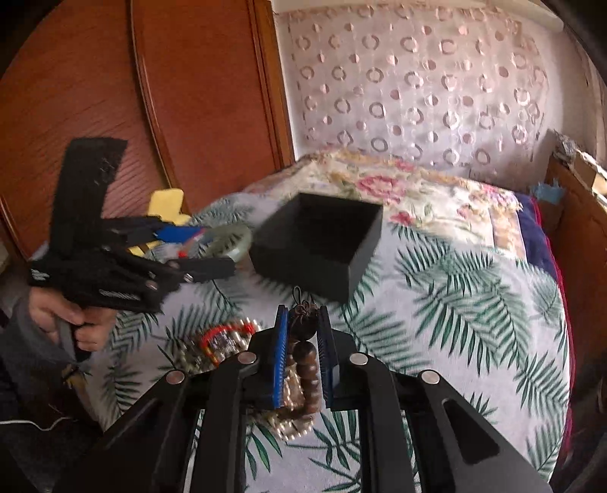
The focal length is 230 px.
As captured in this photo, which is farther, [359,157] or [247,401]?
[359,157]

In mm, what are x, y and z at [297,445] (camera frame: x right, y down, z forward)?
(-4, 152, 142)

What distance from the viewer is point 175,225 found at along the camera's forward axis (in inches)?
8.17

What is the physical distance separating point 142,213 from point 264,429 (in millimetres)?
943

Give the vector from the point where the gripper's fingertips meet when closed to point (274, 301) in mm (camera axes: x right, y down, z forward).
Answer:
(-33, 15, 134)

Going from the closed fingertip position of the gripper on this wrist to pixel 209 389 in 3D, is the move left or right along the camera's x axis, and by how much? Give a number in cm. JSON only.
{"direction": "left", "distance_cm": 3.3}

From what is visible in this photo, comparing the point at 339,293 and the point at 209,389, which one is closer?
the point at 209,389

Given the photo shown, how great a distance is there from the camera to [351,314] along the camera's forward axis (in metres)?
0.235

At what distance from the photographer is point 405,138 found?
1.673m

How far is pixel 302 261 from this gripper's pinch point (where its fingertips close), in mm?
106

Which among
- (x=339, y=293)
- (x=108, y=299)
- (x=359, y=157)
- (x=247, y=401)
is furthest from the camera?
(x=359, y=157)

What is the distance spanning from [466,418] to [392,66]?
2112 mm

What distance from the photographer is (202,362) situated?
207mm

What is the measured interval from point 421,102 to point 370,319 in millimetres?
1952

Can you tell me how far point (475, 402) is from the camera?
13.3cm

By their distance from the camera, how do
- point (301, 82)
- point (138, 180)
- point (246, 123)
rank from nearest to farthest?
point (138, 180), point (246, 123), point (301, 82)

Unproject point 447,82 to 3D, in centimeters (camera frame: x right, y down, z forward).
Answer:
(111.2, -133.1, 115.2)

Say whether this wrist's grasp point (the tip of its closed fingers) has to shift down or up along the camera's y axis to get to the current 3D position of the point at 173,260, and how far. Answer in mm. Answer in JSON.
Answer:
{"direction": "up", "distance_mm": 33}

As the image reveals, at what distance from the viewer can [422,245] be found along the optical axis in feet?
0.972

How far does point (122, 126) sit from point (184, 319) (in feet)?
2.756

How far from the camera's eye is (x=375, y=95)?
155.4 centimetres

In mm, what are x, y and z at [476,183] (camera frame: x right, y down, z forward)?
(975, -404, 995)

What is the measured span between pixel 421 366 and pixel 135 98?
1.105 metres

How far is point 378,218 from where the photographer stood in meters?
0.270

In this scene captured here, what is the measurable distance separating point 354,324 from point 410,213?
2.519 feet

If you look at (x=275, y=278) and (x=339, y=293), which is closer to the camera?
(x=339, y=293)

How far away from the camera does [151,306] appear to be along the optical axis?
0.370 feet
